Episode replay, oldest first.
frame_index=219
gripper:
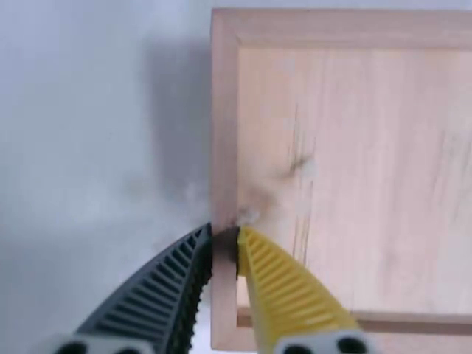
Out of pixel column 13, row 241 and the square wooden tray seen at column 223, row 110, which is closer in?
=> square wooden tray seen at column 223, row 110
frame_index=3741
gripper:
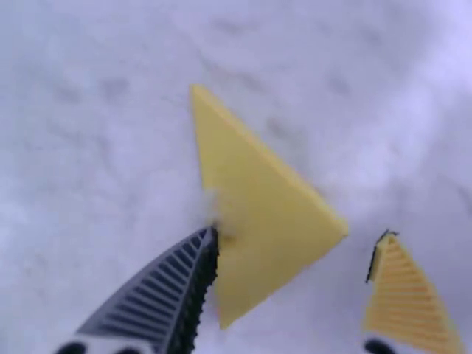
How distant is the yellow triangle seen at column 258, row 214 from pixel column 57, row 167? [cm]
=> 7.2
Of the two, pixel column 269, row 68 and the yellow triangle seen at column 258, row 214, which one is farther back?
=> yellow triangle seen at column 258, row 214
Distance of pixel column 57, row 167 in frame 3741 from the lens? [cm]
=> 11.5
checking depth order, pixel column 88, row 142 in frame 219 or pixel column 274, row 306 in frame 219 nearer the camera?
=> pixel column 274, row 306 in frame 219
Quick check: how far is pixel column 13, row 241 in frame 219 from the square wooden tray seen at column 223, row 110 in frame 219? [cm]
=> 10.7
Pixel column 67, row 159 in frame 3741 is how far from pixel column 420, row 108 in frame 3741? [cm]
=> 11.4
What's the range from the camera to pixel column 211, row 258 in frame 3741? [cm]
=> 11.9
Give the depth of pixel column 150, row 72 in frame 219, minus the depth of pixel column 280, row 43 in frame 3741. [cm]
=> 4.2
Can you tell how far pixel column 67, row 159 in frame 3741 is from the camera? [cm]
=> 11.3
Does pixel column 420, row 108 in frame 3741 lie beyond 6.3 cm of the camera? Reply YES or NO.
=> YES.
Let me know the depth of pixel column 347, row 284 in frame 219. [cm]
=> 14.7
